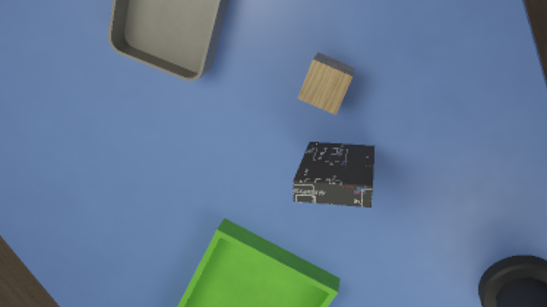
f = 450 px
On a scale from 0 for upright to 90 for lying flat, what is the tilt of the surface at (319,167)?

About 0 deg

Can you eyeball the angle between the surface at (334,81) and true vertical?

About 90 deg

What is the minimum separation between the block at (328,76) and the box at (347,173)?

About 41 mm

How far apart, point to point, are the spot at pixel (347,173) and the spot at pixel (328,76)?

About 86 mm

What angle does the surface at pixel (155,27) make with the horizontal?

About 0 deg

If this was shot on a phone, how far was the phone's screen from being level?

About 25 deg

